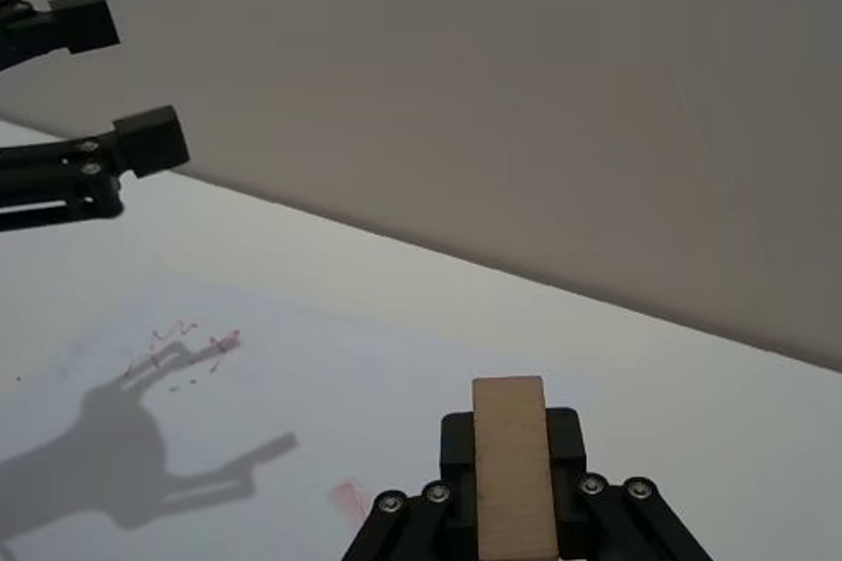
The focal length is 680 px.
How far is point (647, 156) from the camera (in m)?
0.372
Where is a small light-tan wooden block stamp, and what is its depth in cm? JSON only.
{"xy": [518, 539], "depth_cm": 13.8}
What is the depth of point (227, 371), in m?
0.379
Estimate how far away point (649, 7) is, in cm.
32.7
